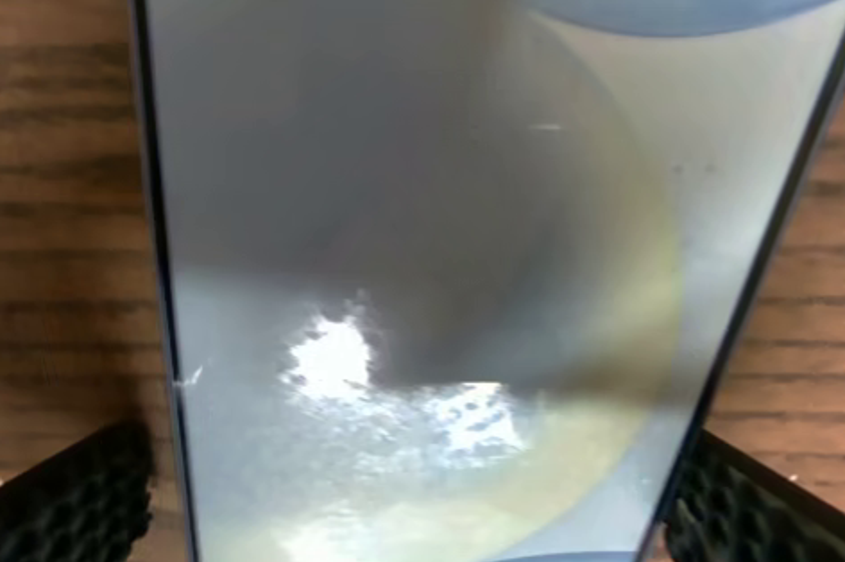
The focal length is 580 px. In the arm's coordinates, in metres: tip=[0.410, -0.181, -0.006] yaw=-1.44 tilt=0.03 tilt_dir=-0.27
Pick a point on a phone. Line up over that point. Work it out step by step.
Phone: pixel (486, 119)
Where the gripper would land: (380, 457)
Offset right in the picture ≈ 0.012 m
Offset up in the picture ≈ 0.057 m
Picture right, in the arm's axes = (cos(yaw), sin(yaw)) = (cos(-1.44), sin(-1.44)) = (0.130, -0.991)
Picture up, in the arm's axes = (-sin(yaw), cos(yaw)) = (0.991, 0.130)
Move = offset right * picture right + offset up * picture up = 0.012 * (0.130, -0.991) + 0.057 * (0.991, 0.130) = (0.058, -0.004) m
New position = tip + move = (0.410, -0.181) + (0.058, -0.004) = (0.468, -0.185) m
Length of the move = sqrt(0.058^2 + (-0.004)^2) = 0.058 m
Lined up before the move (within 0.02 m)? 0.058 >= 0.02, so no
